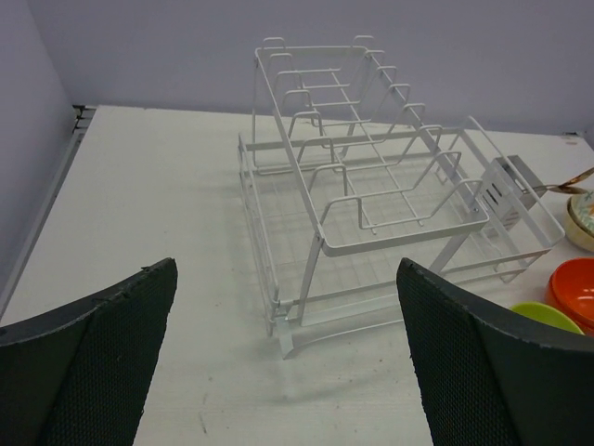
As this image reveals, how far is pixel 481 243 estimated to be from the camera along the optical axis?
0.620m

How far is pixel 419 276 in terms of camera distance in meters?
0.126

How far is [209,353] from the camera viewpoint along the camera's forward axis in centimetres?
45.4

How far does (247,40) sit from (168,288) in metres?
0.619

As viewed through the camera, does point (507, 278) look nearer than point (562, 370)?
No

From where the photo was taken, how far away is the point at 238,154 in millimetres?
679

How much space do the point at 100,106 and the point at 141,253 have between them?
0.376 metres

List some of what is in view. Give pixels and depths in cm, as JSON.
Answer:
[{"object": "rack", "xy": [371, 186], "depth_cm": 67.2}]

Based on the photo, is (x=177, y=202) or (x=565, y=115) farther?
(x=565, y=115)

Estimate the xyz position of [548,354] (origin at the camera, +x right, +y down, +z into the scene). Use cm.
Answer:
(4.2, 2.2, 6.1)

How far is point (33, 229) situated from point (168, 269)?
0.540 m

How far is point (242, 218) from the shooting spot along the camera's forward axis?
59.0 cm

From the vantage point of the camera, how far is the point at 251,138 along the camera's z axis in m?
0.709

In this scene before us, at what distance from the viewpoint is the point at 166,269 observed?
141mm

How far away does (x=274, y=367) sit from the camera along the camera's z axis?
0.454 meters

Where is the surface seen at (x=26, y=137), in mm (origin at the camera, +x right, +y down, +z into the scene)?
(-441, -142, 570)

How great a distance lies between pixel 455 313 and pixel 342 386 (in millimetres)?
397
